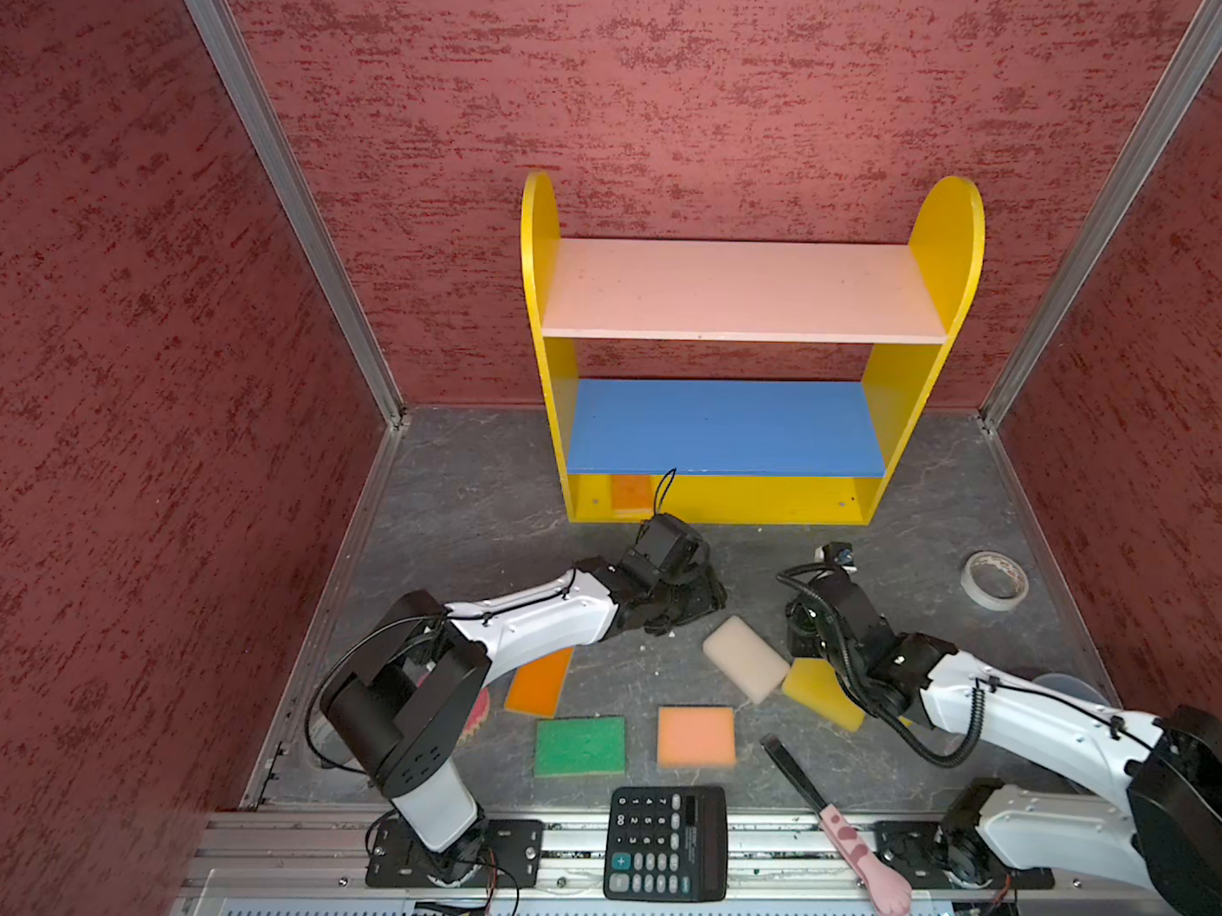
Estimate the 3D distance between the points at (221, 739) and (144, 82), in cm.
76.8
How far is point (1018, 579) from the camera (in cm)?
99.4
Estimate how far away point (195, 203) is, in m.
0.75
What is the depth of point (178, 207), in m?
0.72
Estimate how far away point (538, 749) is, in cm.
81.6
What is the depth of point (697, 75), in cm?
80.5
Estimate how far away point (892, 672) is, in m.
0.62
